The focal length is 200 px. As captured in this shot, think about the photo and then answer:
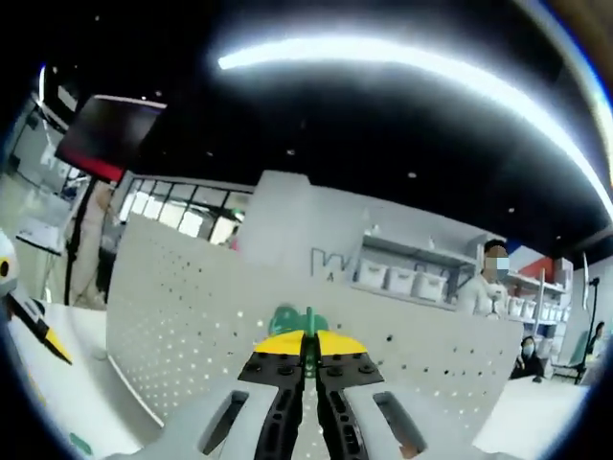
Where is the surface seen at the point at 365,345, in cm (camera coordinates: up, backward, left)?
(-10.4, -16.8, -5.2)

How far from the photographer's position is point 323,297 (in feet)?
0.626

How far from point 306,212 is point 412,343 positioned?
106.00 inches

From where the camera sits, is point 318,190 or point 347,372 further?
point 318,190

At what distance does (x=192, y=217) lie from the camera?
3.788 metres

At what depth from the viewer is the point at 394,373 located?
0.152 m

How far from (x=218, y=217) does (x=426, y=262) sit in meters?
3.597

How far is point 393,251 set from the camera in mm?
2276

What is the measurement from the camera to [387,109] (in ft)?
5.107

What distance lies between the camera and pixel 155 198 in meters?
4.073

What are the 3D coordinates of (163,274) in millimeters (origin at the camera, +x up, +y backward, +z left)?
(-57, -244, 222)

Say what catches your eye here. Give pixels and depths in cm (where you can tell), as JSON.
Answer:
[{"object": "pegboard", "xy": [192, 317], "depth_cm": 21.4}, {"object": "green hook assembly", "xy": [309, 327]}]

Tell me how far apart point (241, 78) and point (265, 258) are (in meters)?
2.235

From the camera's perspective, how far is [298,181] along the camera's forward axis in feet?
9.588

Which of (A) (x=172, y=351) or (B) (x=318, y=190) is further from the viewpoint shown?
(B) (x=318, y=190)

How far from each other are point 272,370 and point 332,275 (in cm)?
252.7

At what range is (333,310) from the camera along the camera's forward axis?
0.606 ft

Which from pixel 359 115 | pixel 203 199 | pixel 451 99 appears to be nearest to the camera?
pixel 451 99
